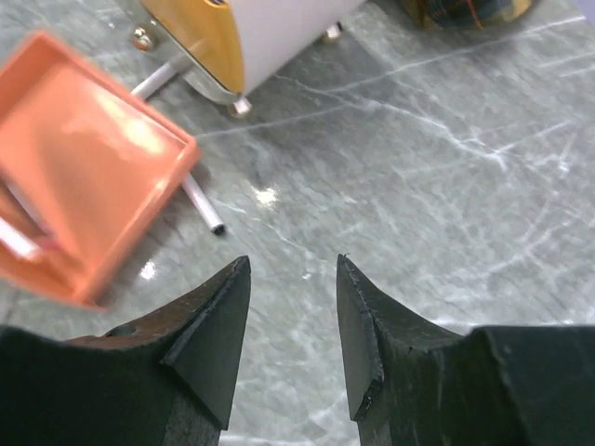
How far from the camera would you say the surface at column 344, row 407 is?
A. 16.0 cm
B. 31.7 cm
B. 31.7 cm
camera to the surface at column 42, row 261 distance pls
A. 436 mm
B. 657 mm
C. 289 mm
C. 289 mm
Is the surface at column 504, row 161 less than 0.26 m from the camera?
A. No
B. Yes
A. No
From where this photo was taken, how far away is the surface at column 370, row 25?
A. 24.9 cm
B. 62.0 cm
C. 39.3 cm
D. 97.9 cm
C. 39.3 cm
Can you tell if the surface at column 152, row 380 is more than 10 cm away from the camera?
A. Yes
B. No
B. No
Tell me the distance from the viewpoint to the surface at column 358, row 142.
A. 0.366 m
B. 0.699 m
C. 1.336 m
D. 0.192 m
A. 0.366 m
